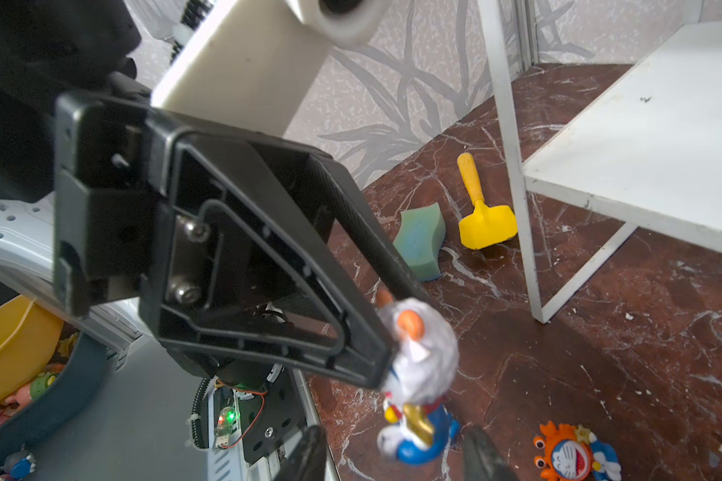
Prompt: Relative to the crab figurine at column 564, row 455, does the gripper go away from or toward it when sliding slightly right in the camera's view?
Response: toward

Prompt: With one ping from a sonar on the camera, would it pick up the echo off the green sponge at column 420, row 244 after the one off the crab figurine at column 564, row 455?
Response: yes

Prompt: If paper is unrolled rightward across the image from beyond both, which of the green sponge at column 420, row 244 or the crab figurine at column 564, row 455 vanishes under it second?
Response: the crab figurine

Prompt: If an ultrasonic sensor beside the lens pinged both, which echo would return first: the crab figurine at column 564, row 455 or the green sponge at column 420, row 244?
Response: the crab figurine

